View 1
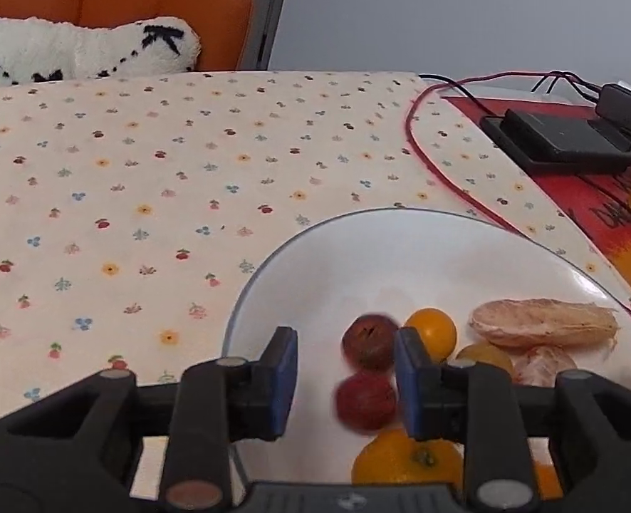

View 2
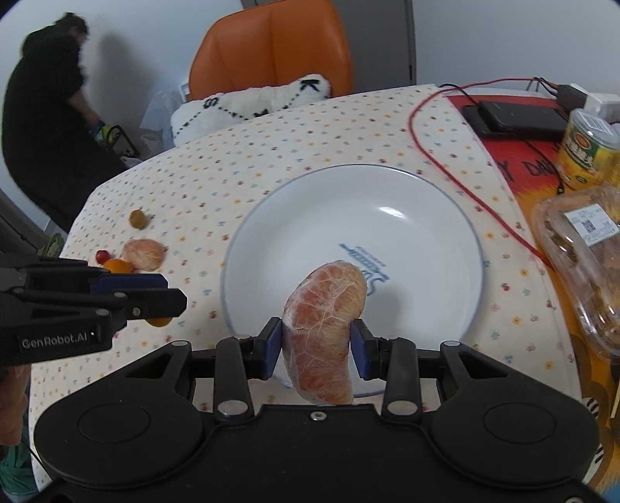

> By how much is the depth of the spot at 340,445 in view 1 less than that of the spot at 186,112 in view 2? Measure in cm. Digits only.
47.2
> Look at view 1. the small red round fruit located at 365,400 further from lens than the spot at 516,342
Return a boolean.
false
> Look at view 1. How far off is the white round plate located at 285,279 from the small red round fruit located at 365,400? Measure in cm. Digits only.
5.7
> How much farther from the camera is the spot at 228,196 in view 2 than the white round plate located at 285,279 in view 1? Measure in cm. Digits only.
13.0
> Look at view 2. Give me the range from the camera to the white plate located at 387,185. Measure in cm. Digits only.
25.6
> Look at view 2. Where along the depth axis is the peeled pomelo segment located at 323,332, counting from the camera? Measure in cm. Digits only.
13.3
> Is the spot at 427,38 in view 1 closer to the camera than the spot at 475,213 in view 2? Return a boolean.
false
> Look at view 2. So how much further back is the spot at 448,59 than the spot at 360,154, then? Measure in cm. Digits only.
68.7
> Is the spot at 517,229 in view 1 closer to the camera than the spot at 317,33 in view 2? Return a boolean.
true
